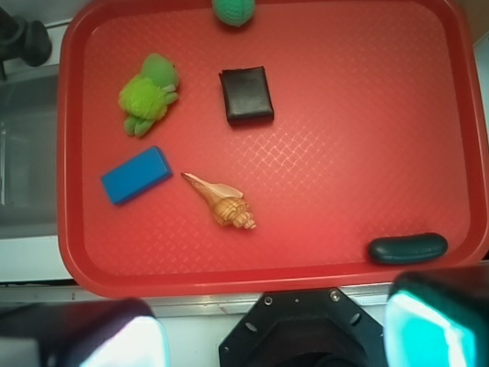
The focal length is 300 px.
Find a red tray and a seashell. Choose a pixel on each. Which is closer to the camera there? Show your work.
Red tray: pixel (441, 95), depth ~ 30.0 cm
Seashell: pixel (221, 202), depth ~ 25.5 cm
Comparison: 25.5 < 30.0
Closer to the camera: seashell
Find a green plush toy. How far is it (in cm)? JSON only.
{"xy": [148, 94], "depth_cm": 25.9}
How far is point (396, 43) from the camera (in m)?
0.30
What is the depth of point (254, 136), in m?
0.29
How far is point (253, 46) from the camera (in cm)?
29.7
